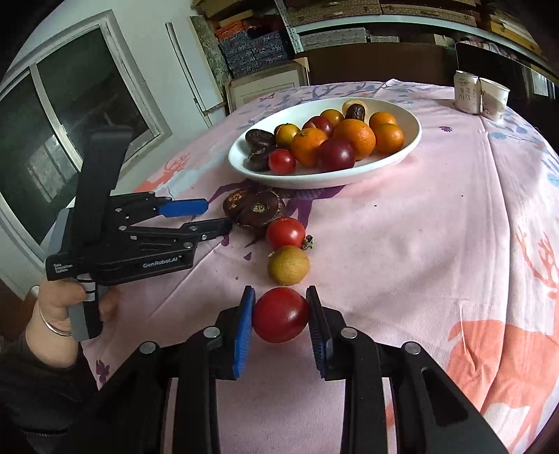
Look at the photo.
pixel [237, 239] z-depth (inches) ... 8.0
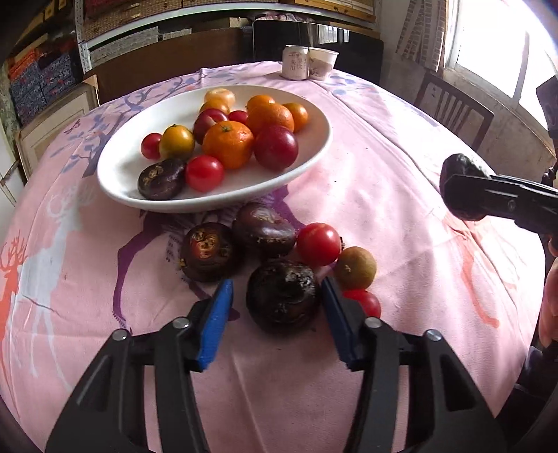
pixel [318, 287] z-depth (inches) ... 4.4
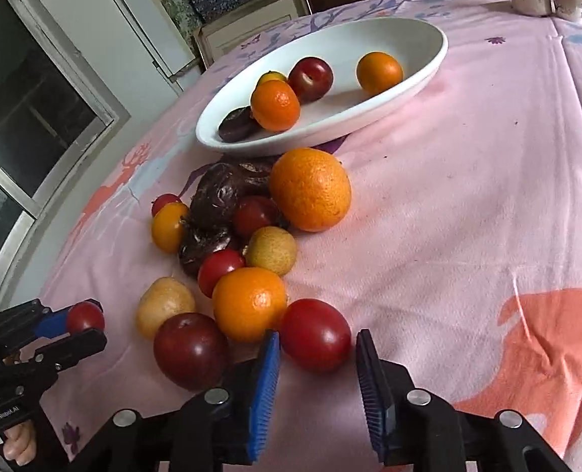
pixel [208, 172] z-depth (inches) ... 7.4
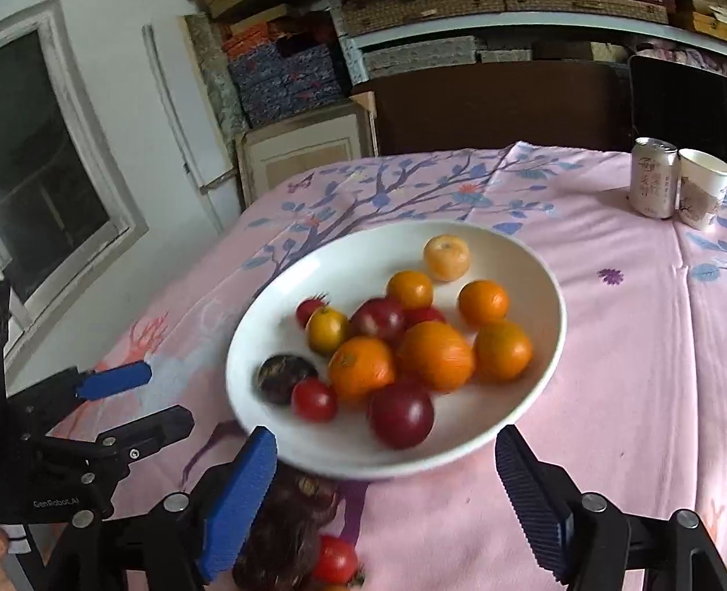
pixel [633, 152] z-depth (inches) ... 12.2
